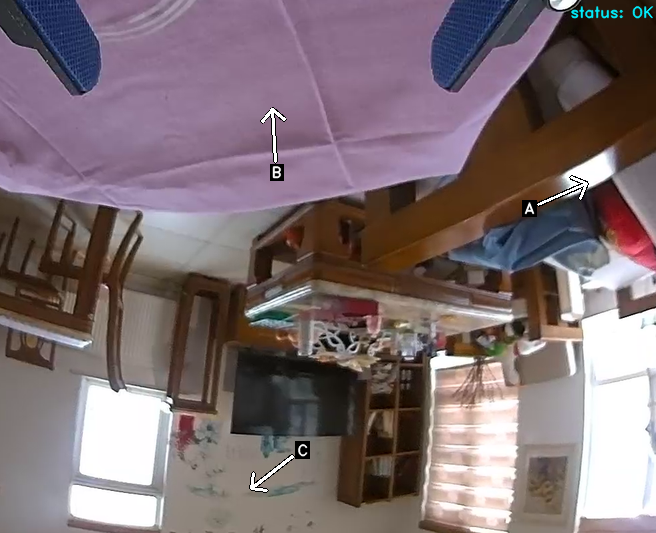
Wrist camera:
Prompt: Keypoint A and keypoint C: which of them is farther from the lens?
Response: Keypoint C.

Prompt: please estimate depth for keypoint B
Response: 0.31 meters.

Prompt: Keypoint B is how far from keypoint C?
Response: 4.18 meters.

